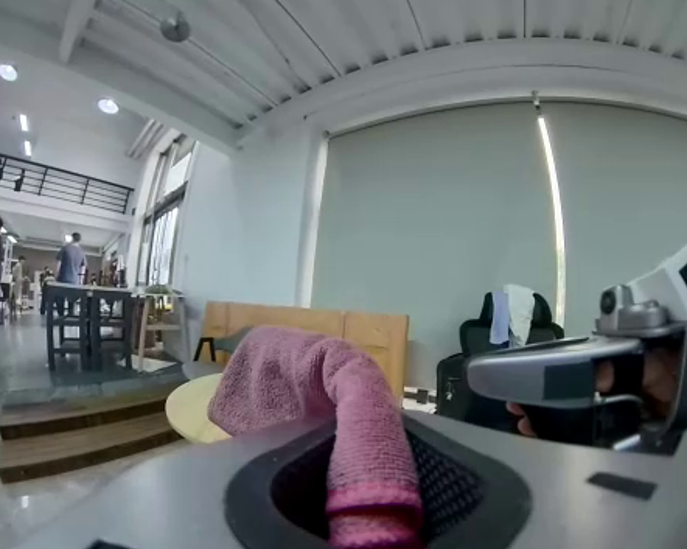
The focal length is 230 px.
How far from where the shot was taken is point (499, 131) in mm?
1293

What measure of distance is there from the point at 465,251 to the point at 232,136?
2.717m

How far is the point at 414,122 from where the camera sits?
1.632 meters

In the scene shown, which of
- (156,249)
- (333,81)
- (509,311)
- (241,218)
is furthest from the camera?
(156,249)

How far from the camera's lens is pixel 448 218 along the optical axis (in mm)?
1427

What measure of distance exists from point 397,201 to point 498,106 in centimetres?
107.0

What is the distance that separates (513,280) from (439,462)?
1504 millimetres

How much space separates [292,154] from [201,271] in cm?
170.6

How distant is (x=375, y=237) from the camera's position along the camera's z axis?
1678mm

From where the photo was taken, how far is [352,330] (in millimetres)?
1429

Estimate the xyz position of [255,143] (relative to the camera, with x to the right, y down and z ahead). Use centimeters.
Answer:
(-97.7, -143.3, 236.4)

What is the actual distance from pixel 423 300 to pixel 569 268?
0.942 metres

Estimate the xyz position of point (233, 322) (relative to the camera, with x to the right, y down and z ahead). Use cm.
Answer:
(-100.0, 42.5, 201.9)

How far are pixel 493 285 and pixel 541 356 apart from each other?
1406 mm

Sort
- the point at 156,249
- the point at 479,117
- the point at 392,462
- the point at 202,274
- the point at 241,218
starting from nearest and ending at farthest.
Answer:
the point at 392,462 < the point at 479,117 < the point at 241,218 < the point at 202,274 < the point at 156,249

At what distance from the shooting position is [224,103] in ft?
6.669

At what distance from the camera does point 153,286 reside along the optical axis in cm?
206.7

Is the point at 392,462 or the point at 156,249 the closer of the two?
the point at 392,462

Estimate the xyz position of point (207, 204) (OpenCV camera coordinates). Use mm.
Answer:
(-1718, -891, 2740)

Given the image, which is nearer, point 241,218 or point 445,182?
point 445,182

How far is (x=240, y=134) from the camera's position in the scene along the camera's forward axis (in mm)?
2403

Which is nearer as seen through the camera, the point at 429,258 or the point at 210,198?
the point at 429,258

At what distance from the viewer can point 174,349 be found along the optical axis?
2.453m
